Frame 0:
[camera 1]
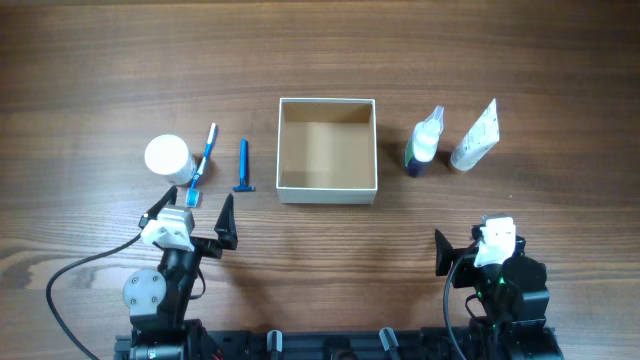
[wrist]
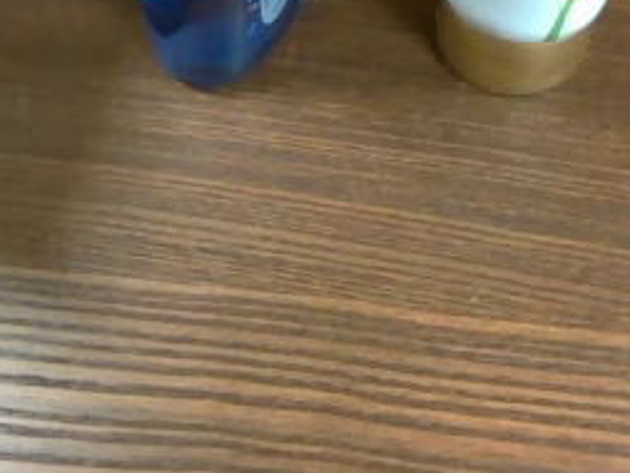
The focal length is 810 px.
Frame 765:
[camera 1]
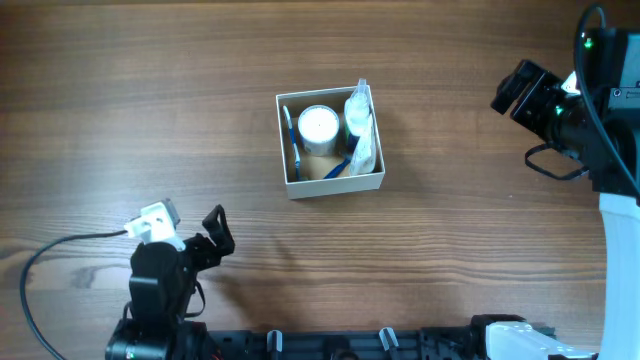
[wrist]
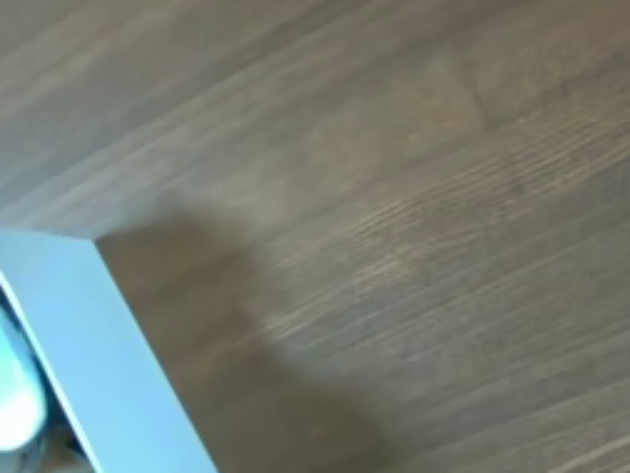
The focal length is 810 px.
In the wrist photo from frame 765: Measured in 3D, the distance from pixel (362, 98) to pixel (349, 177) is 4.6 centimeters.
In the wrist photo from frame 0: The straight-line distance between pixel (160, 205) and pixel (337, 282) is 5.6 centimeters.
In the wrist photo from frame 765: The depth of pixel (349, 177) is 45.1 centimeters.
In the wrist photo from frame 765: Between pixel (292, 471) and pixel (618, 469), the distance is 16.7 centimeters.
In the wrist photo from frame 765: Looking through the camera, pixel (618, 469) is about 39.8 centimeters away.
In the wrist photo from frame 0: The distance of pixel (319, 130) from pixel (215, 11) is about 4.8 centimeters.
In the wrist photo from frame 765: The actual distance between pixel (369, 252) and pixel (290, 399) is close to 9.1 centimeters.
